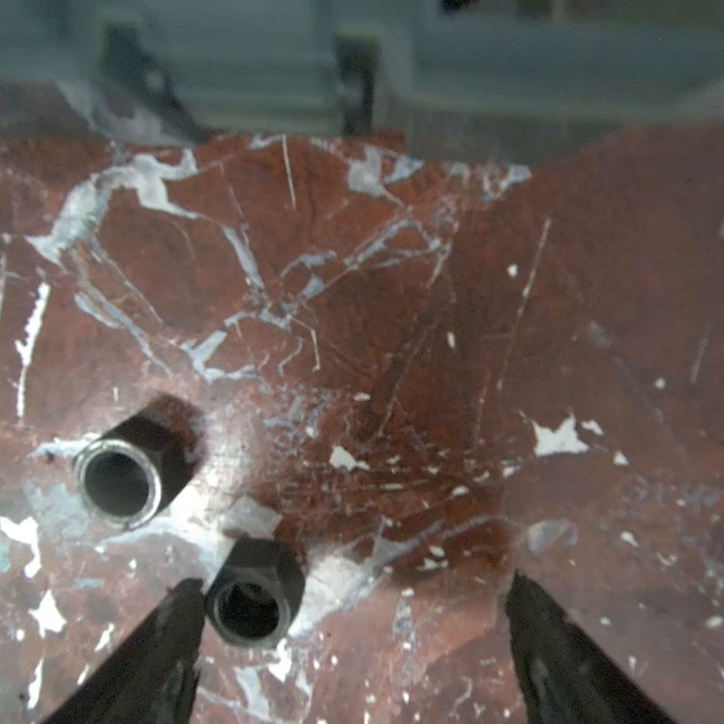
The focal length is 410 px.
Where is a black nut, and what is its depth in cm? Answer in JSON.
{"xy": [256, 592], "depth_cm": 10.2}
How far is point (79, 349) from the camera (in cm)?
9.8
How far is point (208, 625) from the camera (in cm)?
11.0
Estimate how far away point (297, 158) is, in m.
0.086
